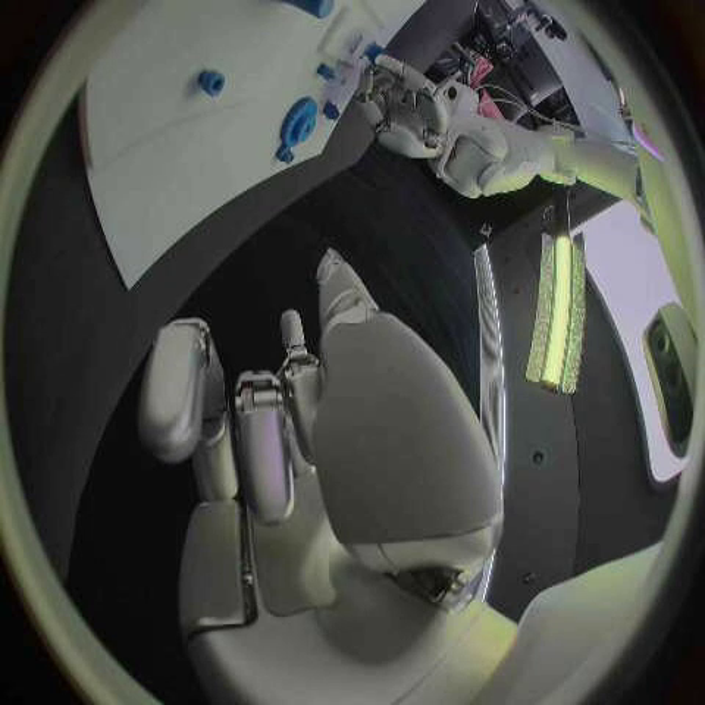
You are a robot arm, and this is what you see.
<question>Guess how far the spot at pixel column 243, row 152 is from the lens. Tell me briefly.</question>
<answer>Roughly 15.8cm.</answer>
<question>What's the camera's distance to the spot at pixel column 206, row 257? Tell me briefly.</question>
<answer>Roughly 24.5cm.</answer>
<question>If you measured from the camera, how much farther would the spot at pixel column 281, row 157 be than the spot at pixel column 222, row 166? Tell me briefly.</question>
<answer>7.0cm, approximately.</answer>
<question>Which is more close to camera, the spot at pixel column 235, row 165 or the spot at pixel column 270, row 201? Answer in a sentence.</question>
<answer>That's the spot at pixel column 235, row 165.</answer>
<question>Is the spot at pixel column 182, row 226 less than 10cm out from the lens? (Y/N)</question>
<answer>N.</answer>
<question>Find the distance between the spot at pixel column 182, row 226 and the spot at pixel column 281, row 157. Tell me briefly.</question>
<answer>15.2cm</answer>
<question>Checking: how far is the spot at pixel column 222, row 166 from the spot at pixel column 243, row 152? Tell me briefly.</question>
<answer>2.8cm</answer>
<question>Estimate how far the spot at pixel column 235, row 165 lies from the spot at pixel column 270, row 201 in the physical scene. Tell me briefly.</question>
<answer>18.3cm or so.</answer>
